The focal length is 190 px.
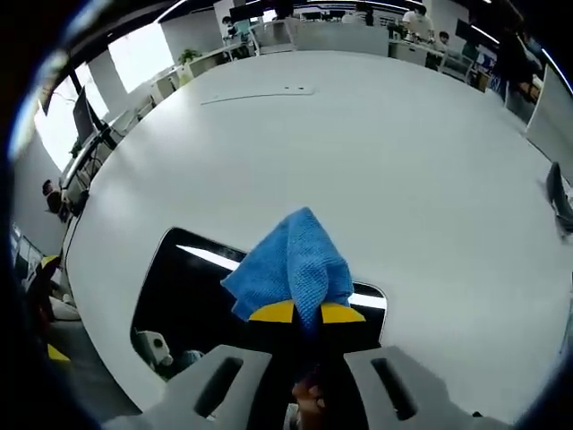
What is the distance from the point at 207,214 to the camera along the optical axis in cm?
19.2

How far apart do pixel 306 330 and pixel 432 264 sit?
0.13 meters

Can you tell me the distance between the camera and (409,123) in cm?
24.8

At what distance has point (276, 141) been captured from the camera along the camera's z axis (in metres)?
0.24

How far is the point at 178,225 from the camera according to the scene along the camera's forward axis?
19.0cm

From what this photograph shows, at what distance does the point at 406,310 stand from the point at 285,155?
0.21 metres

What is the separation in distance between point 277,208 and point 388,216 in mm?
109

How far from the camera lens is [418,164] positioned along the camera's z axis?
19.7cm

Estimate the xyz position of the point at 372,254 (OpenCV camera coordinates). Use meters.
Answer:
(0.065, 0.031, 0.149)

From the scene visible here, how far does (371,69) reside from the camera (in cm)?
43.0

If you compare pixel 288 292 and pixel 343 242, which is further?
pixel 343 242

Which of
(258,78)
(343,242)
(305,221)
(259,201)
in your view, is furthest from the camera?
(258,78)

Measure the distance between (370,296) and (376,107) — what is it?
0.32 m

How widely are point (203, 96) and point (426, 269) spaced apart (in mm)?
654

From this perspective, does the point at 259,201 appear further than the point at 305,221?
Yes

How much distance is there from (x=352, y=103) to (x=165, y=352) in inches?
17.52

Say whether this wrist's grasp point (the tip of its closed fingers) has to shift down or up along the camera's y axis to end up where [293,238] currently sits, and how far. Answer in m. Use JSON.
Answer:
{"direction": "up", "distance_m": 0.041}

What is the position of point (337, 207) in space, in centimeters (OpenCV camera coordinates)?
(3.9, -1.0, 17.8)

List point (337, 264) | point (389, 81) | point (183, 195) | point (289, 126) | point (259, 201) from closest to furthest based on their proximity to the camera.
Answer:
point (337, 264)
point (259, 201)
point (183, 195)
point (289, 126)
point (389, 81)

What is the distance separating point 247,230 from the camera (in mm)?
175

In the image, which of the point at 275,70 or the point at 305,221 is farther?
the point at 275,70

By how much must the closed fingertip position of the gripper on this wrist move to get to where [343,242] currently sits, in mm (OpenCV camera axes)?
(29, -34, 31)

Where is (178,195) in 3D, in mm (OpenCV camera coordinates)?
(-158, -30, 217)

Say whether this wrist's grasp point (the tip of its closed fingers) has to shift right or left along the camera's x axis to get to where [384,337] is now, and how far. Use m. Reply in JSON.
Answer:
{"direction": "right", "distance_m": 0.056}

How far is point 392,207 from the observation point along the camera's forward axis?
0.17 metres

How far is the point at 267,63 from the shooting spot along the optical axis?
57.0 centimetres

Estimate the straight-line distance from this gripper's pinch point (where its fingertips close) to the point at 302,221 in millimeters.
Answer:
54
